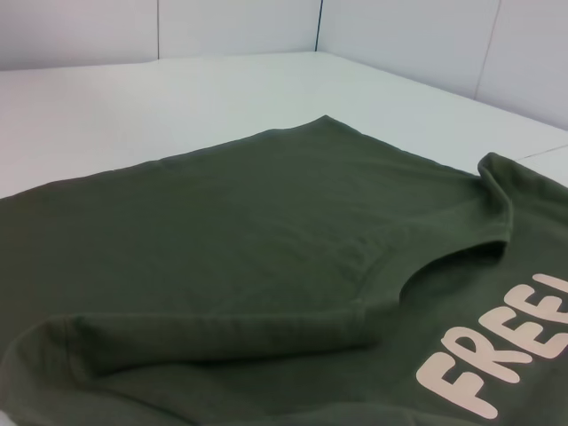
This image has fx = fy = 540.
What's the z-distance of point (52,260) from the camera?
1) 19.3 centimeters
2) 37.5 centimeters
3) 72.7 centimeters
2) 37.5 centimeters
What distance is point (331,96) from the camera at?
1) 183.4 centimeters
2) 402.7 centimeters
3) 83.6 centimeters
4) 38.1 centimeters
3) 83.6 centimeters
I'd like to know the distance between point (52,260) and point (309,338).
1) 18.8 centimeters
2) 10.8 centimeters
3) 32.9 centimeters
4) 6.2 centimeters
1) 18.8 centimeters
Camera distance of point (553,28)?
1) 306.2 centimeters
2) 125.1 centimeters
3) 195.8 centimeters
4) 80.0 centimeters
4) 80.0 centimeters
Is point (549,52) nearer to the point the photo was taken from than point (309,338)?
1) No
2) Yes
1) No
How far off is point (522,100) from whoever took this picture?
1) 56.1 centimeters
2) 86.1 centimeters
2) 86.1 centimeters
